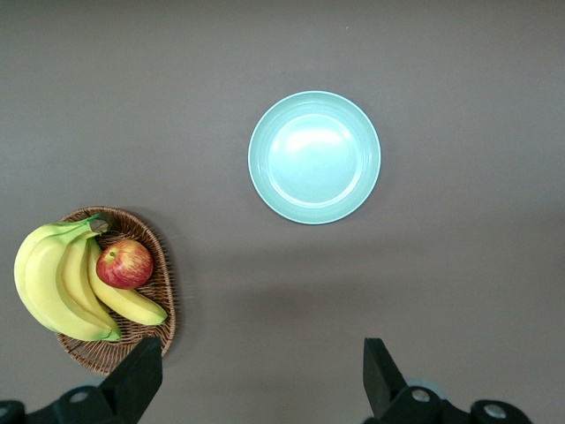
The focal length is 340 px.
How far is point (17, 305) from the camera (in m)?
0.586
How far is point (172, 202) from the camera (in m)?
0.555
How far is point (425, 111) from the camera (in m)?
0.521
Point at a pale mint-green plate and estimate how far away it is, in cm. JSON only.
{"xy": [314, 149], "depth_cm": 53.0}
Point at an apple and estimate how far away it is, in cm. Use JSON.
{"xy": [124, 265], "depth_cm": 49.1}
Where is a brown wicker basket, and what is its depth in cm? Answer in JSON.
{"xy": [101, 355], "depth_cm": 57.0}
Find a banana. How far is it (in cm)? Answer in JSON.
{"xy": [128, 304], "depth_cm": 52.6}
